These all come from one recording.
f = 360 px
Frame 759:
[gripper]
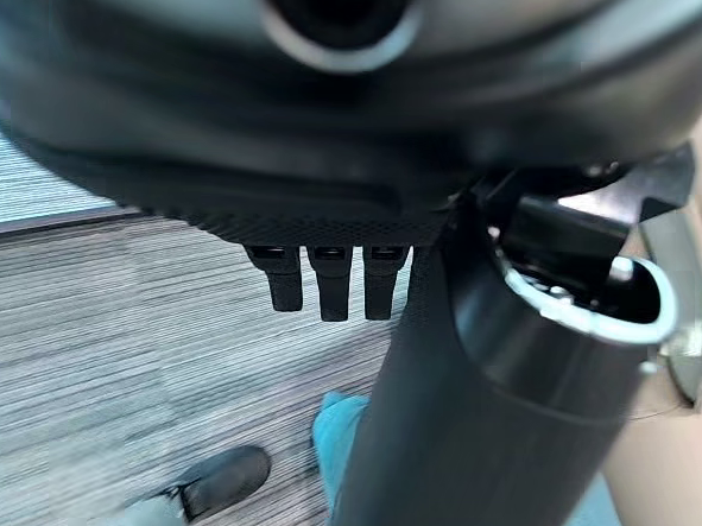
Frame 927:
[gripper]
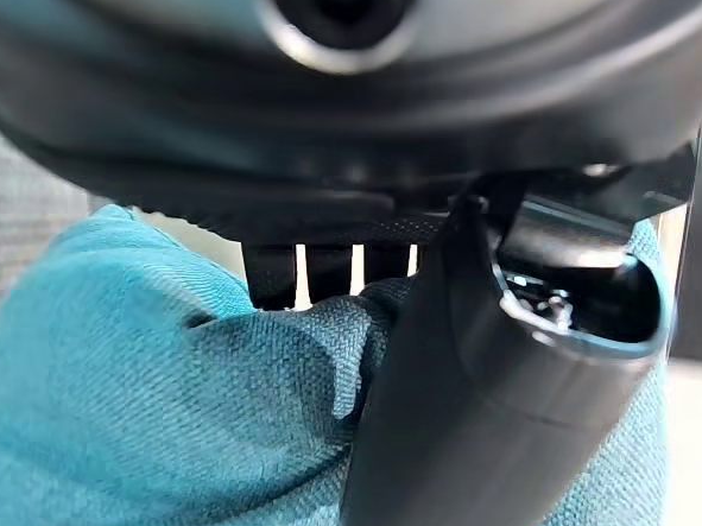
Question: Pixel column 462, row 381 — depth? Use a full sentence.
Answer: Pixel column 462, row 381 is at a depth of 81 mm.

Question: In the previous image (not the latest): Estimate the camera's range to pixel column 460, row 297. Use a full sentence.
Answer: The photo places pixel column 460, row 297 at a depth of 70 mm.

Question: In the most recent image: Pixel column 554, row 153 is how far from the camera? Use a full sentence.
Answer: The camera is separated from pixel column 554, row 153 by 61 mm.

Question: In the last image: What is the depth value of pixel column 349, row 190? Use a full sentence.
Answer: Seen from the camera, pixel column 349, row 190 lies at a depth of 77 mm.

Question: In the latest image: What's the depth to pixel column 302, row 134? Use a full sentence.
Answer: The range from the camera to pixel column 302, row 134 is 64 mm.

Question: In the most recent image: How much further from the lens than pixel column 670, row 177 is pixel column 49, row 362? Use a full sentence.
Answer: Along the depth axis, pixel column 49, row 362 lies beyond pixel column 670, row 177 by 33 mm.

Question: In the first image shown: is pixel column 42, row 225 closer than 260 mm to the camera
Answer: Nope.

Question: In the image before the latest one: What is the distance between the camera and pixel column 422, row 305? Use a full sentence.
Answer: Pixel column 422, row 305 is at a depth of 80 mm.

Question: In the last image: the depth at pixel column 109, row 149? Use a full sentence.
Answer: The distance from the camera to pixel column 109, row 149 comes out to 69 mm.

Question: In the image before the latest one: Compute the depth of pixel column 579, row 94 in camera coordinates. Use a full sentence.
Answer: Pixel column 579, row 94 appears at a camera distance of 48 mm.

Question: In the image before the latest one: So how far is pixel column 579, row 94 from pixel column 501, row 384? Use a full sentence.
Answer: Taking depth into account, pixel column 579, row 94 and pixel column 501, row 384 are 49 mm apart.

